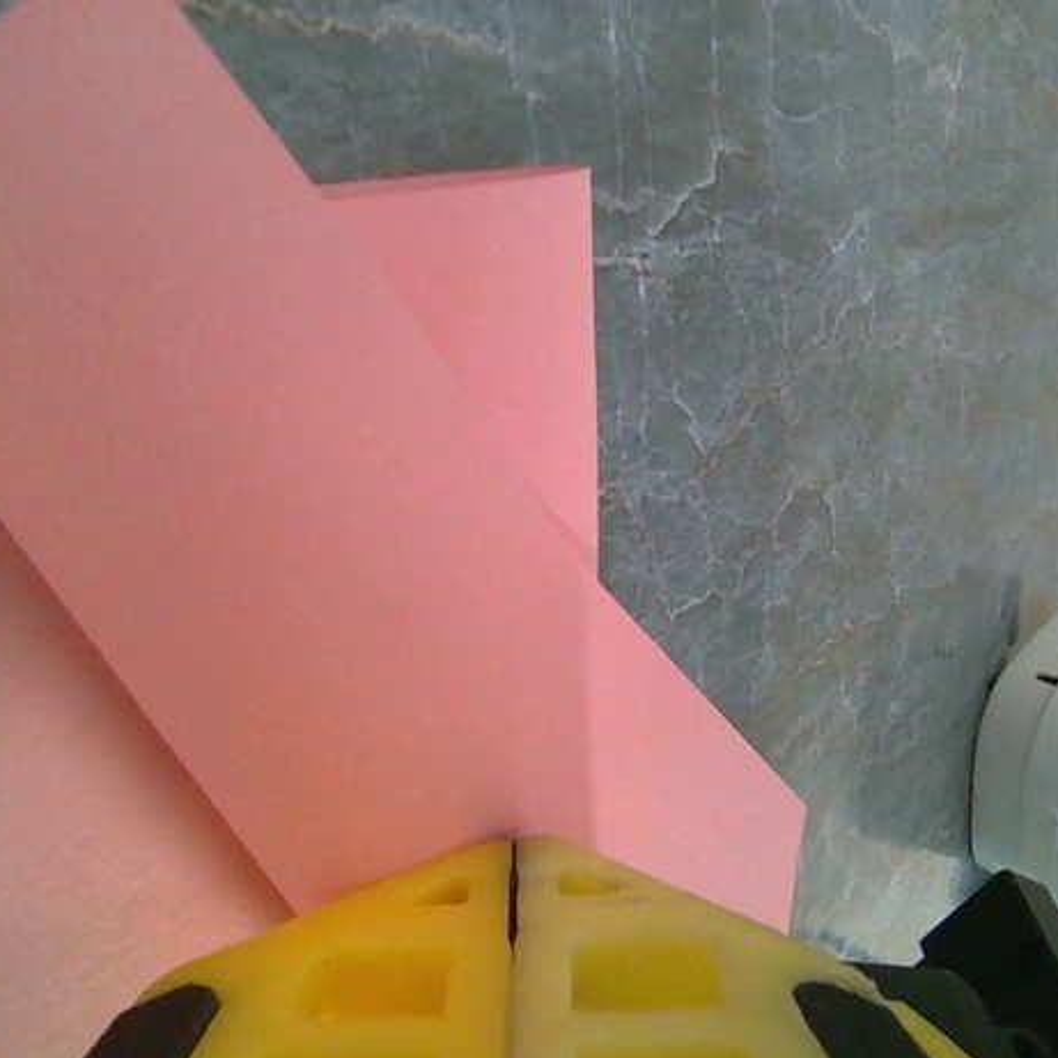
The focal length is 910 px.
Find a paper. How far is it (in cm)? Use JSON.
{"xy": [168, 366], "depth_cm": 6.7}
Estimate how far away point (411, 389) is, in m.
0.079
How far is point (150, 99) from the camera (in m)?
0.064
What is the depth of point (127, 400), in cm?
6.6
